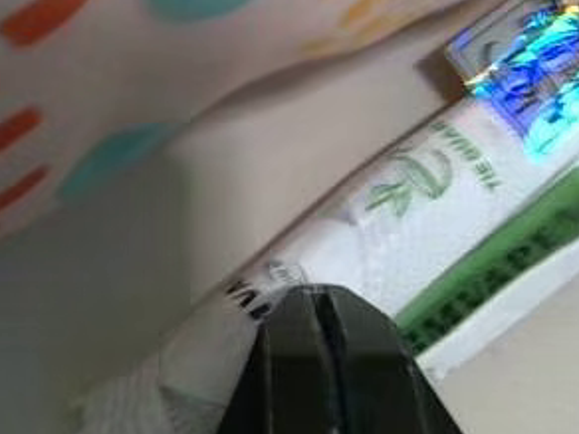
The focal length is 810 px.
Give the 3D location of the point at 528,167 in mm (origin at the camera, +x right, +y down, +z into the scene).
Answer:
(39, -8, 132)

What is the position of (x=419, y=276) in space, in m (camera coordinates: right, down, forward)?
(0.020, 0.009, 0.122)

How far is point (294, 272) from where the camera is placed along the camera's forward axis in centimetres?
11.4

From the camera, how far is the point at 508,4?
142 millimetres

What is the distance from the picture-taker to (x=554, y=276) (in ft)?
0.412

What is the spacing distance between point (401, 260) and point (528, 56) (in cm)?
4.4

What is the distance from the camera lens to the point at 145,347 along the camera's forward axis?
12.1cm

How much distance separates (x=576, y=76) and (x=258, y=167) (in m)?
0.055

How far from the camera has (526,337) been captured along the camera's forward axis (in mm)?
134

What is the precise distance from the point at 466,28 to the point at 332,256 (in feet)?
0.174

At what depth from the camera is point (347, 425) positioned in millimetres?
74

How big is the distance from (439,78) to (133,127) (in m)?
0.065

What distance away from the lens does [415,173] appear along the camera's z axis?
0.126 meters

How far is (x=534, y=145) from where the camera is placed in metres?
0.132

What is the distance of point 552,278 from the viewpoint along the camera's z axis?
125 millimetres

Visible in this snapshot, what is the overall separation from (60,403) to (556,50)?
0.322 feet

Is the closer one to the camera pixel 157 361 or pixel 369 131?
pixel 157 361

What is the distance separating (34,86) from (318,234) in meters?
0.049

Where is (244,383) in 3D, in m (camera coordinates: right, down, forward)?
(-0.005, 0.018, 0.084)

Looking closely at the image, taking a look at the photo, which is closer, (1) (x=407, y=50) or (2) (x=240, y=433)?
(2) (x=240, y=433)

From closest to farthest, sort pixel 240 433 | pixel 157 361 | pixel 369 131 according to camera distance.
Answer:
pixel 240 433 → pixel 157 361 → pixel 369 131

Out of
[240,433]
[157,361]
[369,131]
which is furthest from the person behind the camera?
[369,131]
